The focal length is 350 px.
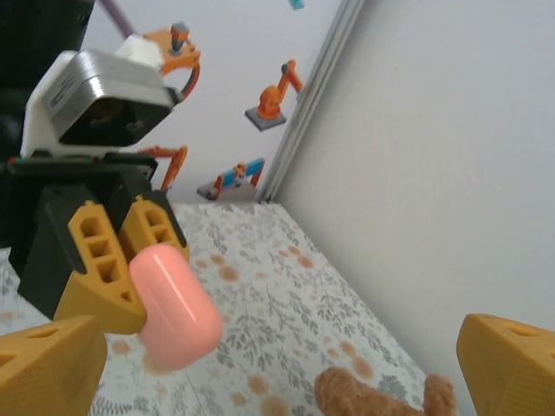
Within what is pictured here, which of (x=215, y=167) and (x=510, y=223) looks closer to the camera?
(x=510, y=223)

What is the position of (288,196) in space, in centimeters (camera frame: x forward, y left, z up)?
(103.3, -3.1, 3.5)

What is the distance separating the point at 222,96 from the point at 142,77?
0.660 metres

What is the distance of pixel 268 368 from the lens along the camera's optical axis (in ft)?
1.750

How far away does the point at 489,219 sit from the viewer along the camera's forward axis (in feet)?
1.975

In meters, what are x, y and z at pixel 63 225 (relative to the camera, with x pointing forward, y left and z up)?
(0.158, 0.097, -0.008)

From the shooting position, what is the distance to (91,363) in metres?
0.089

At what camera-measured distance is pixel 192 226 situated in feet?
2.474

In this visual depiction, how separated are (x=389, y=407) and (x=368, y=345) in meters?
0.214

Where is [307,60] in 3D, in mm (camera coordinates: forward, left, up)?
(837, -73, 356)

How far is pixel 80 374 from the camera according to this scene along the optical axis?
3.34 inches

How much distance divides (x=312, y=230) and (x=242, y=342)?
1.473 ft

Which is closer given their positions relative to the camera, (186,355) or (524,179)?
(186,355)

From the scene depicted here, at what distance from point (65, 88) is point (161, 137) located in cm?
65.6

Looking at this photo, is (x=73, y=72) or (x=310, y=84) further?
(x=310, y=84)

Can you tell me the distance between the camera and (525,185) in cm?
55.9

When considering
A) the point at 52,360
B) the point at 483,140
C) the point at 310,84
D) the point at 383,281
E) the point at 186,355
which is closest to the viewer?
the point at 52,360

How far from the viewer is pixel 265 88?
0.829m

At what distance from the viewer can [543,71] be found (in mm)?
541

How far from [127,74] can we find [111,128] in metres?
0.026

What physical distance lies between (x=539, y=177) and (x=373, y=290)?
39.4cm

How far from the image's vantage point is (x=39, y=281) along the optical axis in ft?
0.547

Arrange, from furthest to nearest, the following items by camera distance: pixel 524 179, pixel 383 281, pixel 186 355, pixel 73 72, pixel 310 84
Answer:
pixel 310 84, pixel 383 281, pixel 524 179, pixel 186 355, pixel 73 72
